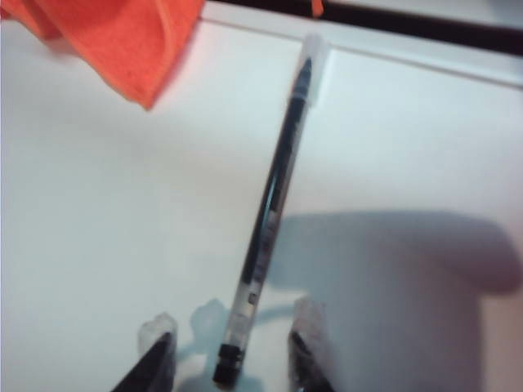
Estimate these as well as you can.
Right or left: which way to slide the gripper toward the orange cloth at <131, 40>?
left
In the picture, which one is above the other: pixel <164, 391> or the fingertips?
the fingertips
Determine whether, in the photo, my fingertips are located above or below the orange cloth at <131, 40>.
below
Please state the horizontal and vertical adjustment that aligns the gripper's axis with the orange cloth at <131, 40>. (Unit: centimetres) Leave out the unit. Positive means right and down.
-7.3, -4.5
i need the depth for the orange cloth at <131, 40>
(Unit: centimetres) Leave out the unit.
21.8
